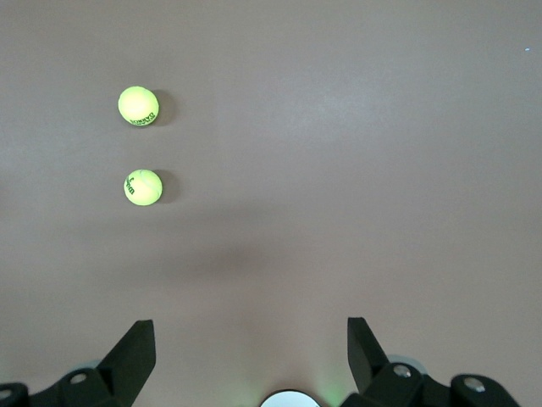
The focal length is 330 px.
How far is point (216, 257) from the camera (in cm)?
67.3
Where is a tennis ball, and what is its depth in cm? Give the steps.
Location: (138, 102)
Opposite edges: (118, 105), (158, 105)
Apparent size = 158 - 118 = 40 px
Physical size ≈ 6.6 cm
Depth = focal length × physical size / apparent size = 330 × 6.6 / 40 = 54.5 cm
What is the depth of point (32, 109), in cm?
62.7
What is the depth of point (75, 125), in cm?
63.1
